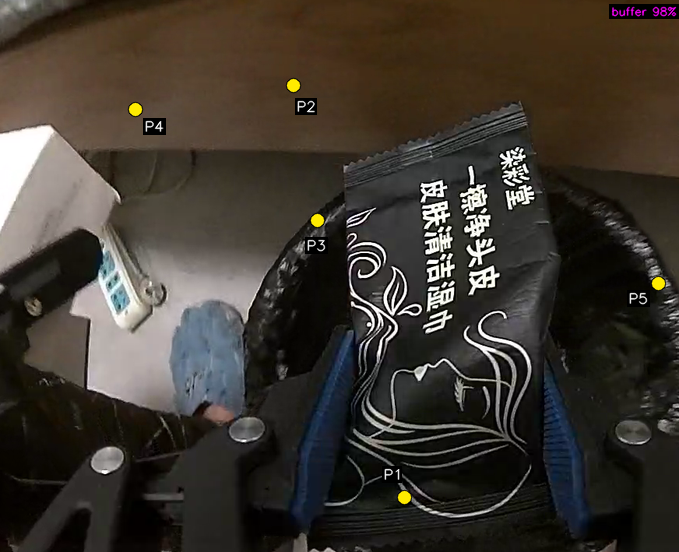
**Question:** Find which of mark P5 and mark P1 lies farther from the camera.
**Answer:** Mark P5 lies farther out.

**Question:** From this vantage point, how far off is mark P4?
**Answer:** Somewhere near 31.5 cm.

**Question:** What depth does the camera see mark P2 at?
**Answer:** 24.6 cm from the camera.

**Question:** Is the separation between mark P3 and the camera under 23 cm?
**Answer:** no

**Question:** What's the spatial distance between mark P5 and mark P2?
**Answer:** That's roughly 24.0 cm.

